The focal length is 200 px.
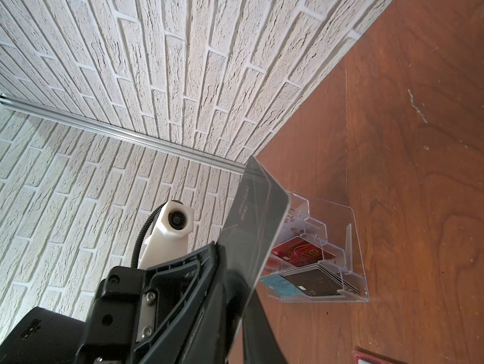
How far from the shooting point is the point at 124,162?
779 millimetres

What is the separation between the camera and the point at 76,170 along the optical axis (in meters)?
0.722

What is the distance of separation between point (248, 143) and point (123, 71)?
42.6cm

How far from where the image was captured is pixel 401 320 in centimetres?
19.5

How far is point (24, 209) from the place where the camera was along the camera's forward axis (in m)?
0.644

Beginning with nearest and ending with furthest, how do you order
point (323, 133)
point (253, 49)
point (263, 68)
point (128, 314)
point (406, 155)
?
point (128, 314), point (406, 155), point (323, 133), point (253, 49), point (263, 68)

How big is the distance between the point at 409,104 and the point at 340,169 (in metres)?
0.111

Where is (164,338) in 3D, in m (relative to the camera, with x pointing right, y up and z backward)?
(-0.044, -0.082, -0.115)

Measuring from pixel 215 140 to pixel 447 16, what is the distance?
62.5cm

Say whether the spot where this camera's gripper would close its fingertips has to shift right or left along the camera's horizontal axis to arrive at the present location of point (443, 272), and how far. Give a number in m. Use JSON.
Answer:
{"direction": "right", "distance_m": 0.168}

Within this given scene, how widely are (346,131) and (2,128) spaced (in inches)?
42.67

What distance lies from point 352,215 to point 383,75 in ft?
0.597

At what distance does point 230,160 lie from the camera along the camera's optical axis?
887 mm

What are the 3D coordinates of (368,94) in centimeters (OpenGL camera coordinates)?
(18.2, 11.9, -30.1)

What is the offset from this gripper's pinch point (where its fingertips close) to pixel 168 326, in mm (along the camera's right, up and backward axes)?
(-37, -28, -21)

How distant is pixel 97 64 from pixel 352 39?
58.9 cm

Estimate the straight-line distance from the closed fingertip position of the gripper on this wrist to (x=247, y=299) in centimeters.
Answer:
2.0

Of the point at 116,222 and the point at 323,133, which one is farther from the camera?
the point at 116,222

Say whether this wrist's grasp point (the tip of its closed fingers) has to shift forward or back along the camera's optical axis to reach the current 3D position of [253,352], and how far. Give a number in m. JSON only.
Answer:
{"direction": "back", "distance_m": 0.034}

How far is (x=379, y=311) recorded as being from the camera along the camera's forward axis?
0.709 feet

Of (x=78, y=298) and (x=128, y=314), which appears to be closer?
(x=128, y=314)

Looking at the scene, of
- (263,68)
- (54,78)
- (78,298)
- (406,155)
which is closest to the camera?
(406,155)

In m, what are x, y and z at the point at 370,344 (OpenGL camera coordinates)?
(0.131, -0.155, -0.217)

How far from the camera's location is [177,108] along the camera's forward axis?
0.626 metres

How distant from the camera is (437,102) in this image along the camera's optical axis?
208 mm

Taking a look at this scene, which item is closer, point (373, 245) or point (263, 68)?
point (373, 245)

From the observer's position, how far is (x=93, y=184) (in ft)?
2.385
